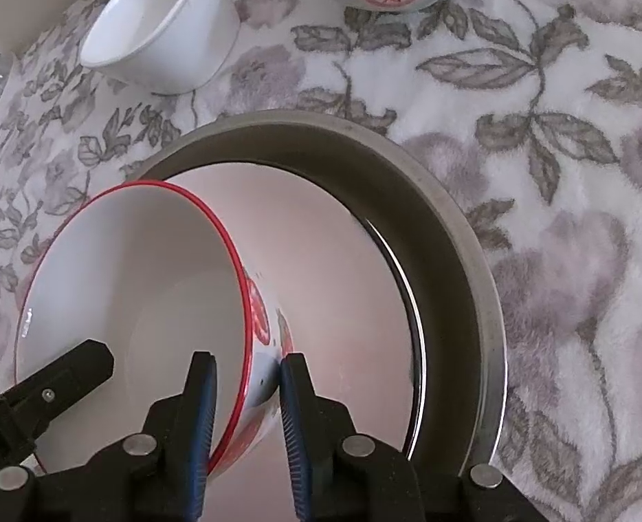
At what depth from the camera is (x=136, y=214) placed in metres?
0.145

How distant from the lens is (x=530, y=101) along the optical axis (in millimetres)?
168

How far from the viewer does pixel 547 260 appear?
0.491 feet

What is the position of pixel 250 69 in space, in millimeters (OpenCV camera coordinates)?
(-41, -121, 245)

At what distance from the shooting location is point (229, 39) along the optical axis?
0.850 feet

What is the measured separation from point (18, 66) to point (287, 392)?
2.371 feet

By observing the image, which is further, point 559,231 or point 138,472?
point 559,231

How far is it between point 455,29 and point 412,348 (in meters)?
0.168

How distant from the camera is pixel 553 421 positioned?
13.1 centimetres

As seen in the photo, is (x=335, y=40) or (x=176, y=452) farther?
(x=335, y=40)

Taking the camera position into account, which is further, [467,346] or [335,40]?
[335,40]

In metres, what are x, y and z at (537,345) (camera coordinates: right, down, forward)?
(0.083, 0.031, 0.143)

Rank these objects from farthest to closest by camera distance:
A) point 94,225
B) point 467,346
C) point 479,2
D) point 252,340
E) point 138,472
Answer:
point 479,2 → point 94,225 → point 467,346 → point 252,340 → point 138,472

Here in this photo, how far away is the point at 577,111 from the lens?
0.515 ft

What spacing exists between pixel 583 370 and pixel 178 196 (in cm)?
15.8

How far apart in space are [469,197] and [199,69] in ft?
0.627

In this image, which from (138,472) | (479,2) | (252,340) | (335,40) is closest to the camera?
(138,472)

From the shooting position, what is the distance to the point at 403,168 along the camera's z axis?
5.90 inches

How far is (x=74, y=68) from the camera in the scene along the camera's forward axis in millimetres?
387

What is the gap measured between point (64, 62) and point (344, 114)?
1.357ft

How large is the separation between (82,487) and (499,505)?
0.073 metres

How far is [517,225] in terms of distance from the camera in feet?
0.520

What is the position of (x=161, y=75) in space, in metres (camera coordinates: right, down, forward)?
(-0.100, -0.122, 0.244)
